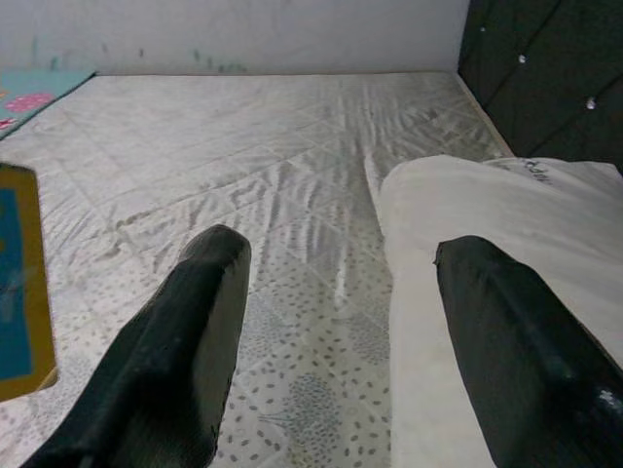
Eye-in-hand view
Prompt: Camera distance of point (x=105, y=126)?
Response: 39.9 inches.

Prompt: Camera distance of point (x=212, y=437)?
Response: 2.9 inches.

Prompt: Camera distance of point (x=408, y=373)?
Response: 14.6 inches.

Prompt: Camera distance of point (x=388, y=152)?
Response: 34.0 inches.

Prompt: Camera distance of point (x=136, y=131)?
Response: 38.6 inches.

